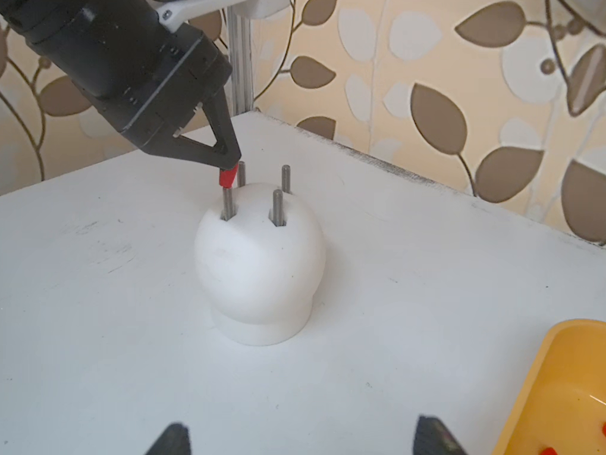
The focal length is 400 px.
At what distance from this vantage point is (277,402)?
32.2 cm

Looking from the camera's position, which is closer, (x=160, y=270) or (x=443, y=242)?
(x=160, y=270)

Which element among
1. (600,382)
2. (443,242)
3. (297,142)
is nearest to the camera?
(600,382)

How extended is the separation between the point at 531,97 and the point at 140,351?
1.698ft

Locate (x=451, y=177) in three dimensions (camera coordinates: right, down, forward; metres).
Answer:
(0.220, -0.070, 0.596)

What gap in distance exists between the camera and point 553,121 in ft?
1.623

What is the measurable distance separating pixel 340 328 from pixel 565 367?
0.610 feet

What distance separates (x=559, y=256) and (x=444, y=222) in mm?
135

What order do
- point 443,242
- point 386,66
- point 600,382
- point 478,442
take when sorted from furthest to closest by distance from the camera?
1. point 386,66
2. point 443,242
3. point 600,382
4. point 478,442

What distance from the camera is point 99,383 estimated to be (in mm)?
329

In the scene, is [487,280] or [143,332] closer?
[143,332]

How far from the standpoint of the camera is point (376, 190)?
594mm

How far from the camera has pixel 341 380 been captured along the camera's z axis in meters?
0.338

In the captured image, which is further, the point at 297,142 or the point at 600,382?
the point at 297,142

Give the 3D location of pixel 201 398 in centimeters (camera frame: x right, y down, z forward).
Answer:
(-8.0, 12.7, 32.0)

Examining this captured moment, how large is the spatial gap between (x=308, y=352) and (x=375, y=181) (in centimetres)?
32.1

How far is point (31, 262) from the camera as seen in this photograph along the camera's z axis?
0.442 m

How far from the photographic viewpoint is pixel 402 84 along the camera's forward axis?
59.0 cm

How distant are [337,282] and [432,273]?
10.9 cm

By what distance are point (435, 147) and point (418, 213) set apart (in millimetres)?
111

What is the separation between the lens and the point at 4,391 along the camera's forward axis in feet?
1.048

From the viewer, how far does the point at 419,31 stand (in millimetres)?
548

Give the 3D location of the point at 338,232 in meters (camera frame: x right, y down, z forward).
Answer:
(0.045, 0.005, 0.508)
